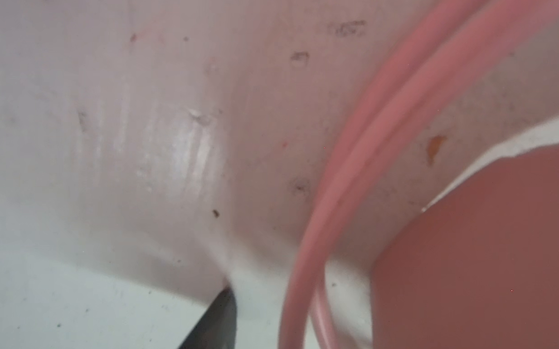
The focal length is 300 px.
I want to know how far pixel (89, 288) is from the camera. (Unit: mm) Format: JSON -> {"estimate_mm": 105}
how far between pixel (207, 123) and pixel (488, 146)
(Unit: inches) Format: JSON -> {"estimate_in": 3}
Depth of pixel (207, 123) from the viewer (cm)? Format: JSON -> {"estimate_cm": 7}
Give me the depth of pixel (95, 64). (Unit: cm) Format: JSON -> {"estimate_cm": 7}
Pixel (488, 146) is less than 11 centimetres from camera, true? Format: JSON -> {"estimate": true}
